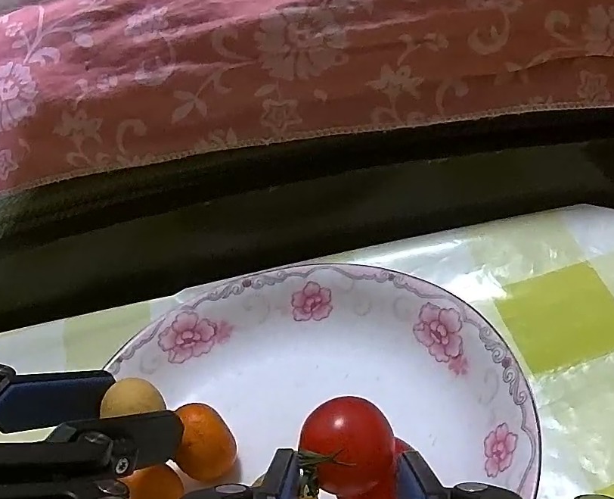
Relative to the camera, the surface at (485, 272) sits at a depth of 25.9 centimeters.
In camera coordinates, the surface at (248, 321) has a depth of 25.1 centimeters.
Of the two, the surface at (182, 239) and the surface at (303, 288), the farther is the surface at (182, 239).
